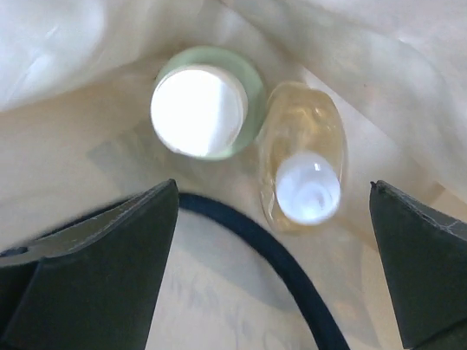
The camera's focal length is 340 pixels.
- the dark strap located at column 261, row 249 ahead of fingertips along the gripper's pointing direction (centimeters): 1.8
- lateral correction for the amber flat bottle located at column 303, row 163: right
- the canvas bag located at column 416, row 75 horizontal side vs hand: right
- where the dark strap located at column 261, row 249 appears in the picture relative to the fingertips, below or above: below
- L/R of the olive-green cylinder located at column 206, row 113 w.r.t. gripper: left
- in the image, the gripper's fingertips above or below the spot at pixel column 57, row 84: below
